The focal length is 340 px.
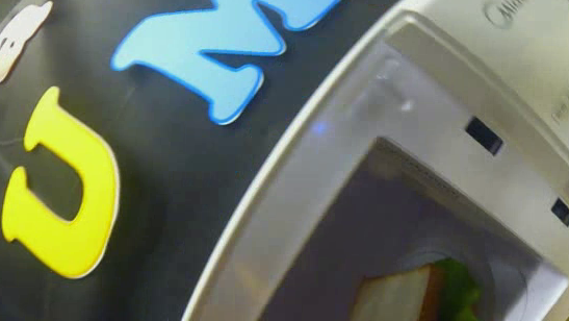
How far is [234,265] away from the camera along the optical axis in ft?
0.436

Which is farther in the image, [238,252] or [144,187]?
[144,187]

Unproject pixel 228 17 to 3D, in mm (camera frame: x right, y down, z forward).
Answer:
(-118, -287, 529)

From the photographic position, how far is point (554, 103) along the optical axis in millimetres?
104

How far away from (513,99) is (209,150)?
1.527 ft

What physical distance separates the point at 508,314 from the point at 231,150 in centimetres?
44.9

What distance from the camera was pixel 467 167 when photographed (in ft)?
0.442

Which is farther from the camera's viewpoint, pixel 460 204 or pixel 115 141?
pixel 115 141

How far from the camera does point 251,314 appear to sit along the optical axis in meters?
0.136

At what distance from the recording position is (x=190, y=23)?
52.9 centimetres

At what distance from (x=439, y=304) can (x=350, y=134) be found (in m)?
0.194

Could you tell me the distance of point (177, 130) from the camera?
52.3 cm

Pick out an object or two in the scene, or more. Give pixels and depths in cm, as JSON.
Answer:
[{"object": "microwave", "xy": [510, 104], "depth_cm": 10.7}]

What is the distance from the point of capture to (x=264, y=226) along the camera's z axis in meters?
0.132

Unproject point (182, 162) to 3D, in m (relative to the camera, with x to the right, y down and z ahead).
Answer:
(-0.166, -0.005, 0.522)

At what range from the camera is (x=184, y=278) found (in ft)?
1.678

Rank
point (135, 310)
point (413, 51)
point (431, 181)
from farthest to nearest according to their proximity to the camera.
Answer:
point (135, 310)
point (431, 181)
point (413, 51)

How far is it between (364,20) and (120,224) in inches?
21.90
